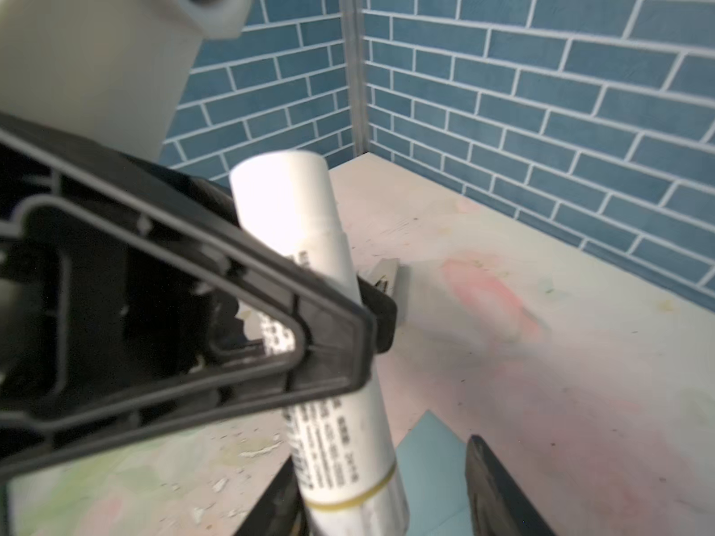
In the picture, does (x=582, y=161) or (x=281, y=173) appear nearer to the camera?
(x=281, y=173)

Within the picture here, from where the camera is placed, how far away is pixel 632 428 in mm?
281

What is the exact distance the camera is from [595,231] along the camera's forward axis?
0.462 m

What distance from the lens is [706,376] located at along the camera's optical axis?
0.307 m

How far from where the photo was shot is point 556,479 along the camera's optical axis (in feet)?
0.856

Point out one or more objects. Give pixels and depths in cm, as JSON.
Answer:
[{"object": "white glue stick", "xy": [285, 199], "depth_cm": 6.7}, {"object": "small white block", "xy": [387, 274], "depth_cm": 43.0}]

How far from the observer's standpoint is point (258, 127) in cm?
64.6

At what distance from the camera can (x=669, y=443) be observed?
0.267 metres

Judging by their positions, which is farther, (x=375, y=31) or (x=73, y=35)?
(x=375, y=31)

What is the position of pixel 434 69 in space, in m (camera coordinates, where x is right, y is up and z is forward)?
(0.147, 0.347, 0.570)

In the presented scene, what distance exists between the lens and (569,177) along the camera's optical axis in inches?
18.09

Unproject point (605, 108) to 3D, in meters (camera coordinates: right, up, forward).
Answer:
(0.338, 0.203, 0.386)

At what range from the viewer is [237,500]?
28.4 cm

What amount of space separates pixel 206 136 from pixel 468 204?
50.7 centimetres

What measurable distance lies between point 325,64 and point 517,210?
49.5 cm

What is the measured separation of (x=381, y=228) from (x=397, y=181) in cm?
16.8

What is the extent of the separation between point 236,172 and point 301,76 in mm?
685

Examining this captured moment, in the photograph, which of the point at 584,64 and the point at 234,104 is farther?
the point at 234,104
